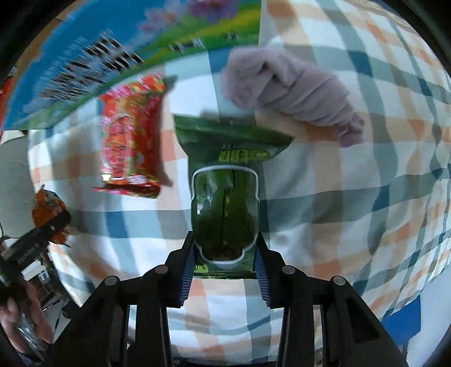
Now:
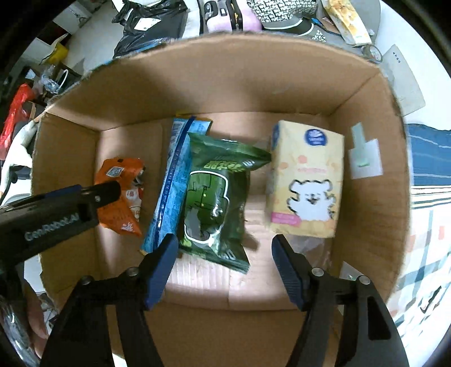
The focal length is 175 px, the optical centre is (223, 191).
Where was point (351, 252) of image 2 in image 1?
out of view
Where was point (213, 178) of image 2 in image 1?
moved
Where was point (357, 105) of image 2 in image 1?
out of view
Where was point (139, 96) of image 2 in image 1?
out of view
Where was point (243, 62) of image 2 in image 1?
out of view
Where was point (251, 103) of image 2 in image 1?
out of view
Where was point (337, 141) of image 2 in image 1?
out of view
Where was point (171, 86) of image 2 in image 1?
out of view
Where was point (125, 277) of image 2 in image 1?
on the gripper
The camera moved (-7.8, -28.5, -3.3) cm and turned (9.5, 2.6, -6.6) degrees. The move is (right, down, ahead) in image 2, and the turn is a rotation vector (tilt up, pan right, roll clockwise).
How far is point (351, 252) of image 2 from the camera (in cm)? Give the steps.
Same point in image 1: out of view, so can't triangulate
Estimated depth ≈ 12.2 cm
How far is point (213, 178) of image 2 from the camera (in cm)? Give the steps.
Same point in image 1: it moved, so can't triangulate
Estimated depth ≈ 13.2 cm
